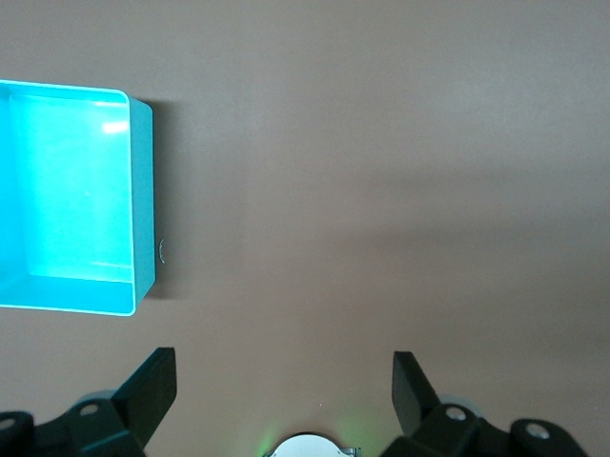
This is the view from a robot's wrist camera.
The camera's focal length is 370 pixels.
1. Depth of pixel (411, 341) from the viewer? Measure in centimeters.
68 cm
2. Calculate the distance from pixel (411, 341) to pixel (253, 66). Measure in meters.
0.55 m
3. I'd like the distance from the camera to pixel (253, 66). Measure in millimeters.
574 mm
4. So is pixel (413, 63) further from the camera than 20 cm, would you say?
yes
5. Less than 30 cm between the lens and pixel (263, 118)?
no
